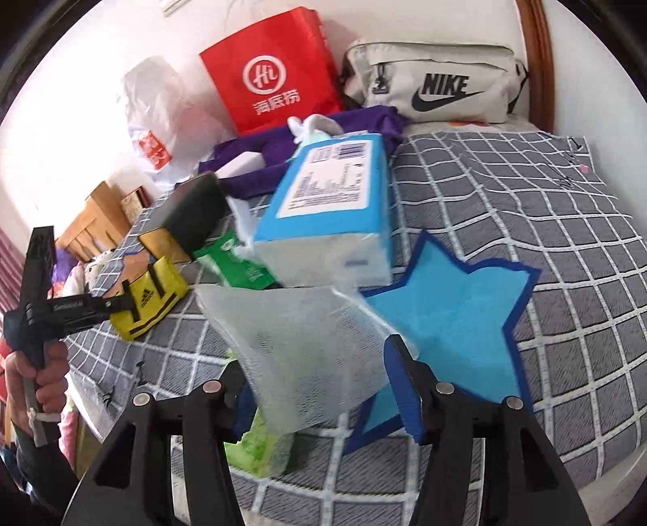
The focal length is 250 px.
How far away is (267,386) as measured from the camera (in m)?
0.092

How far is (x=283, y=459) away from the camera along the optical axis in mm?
110

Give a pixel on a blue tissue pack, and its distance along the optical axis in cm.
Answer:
[328, 202], 16.2 cm

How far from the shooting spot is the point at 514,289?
13.3cm

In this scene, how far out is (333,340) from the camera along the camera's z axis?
0.408 feet

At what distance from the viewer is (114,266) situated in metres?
0.356

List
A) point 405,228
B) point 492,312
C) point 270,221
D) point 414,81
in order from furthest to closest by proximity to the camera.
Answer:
1. point 414,81
2. point 405,228
3. point 270,221
4. point 492,312

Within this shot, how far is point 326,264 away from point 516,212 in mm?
178

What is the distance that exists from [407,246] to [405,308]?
0.193ft

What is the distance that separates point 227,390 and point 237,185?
298 millimetres

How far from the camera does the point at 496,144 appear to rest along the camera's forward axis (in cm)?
26.8

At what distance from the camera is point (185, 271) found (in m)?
0.261

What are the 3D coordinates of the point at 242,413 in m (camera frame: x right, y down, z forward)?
(-0.029, 0.046, 0.071)

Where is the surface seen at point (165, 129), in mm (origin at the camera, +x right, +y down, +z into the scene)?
(-326, -291, 353)

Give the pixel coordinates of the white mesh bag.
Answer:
[307,348]

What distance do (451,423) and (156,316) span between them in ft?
0.886

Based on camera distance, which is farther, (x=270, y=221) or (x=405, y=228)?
(x=405, y=228)

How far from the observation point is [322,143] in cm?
23.3

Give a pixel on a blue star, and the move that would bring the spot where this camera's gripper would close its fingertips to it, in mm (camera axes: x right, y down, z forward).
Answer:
(453,316), offset (77, -11, 12)

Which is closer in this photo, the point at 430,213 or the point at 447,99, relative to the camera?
the point at 430,213
